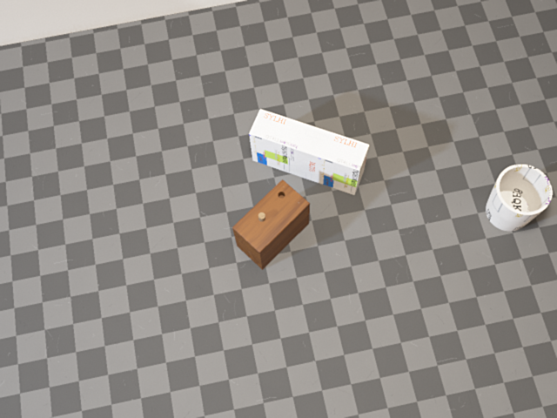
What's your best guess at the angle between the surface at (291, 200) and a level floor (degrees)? 0 deg
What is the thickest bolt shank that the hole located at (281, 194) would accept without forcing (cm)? 0.7 cm
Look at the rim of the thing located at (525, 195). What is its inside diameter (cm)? 5.1 cm
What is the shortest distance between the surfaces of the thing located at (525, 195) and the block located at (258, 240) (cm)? 19.1 cm
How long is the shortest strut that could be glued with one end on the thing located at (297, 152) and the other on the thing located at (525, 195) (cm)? 13.6 cm
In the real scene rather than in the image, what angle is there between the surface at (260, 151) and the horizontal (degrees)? 90 deg
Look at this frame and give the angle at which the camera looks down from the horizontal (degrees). 68 deg
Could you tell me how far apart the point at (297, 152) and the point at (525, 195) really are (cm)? 25.5 cm
